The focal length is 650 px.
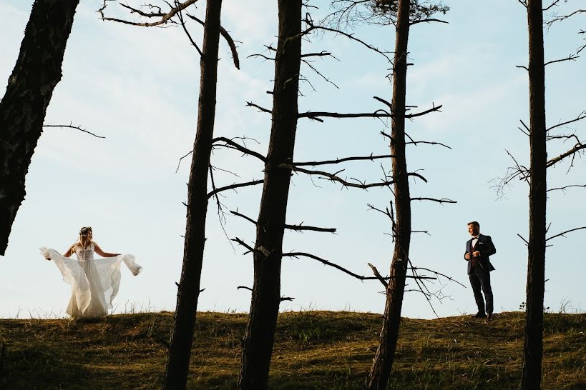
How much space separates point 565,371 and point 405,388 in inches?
120

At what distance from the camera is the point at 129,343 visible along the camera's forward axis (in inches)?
501

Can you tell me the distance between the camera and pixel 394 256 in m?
9.52

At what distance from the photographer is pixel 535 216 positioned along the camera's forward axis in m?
9.17

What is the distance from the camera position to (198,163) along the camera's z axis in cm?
868

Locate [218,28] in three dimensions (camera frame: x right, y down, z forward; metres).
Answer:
(-1.06, -2.37, 9.26)

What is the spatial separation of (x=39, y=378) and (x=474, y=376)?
6780 mm

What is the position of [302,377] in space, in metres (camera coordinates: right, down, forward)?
(0.15, 2.90, 10.35)

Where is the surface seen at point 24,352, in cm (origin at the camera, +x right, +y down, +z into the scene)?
(-448, 263, 1088)

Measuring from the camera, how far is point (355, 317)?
14.6 meters

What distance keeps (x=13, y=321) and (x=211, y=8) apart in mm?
8711

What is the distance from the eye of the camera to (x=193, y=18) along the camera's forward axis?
9050 mm

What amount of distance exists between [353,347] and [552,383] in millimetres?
3475

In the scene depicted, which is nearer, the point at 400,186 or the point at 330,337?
the point at 400,186

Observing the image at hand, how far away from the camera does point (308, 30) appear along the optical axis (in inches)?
247

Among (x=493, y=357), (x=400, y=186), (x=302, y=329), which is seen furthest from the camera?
(x=302, y=329)

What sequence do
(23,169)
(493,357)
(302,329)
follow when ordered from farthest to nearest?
(302,329)
(493,357)
(23,169)

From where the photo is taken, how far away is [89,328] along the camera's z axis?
13.5 m

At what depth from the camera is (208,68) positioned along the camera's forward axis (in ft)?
29.5

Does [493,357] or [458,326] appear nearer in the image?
[493,357]

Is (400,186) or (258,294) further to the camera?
(400,186)

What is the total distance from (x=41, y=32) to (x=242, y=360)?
12.2 ft

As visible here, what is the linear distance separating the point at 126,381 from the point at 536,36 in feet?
26.8
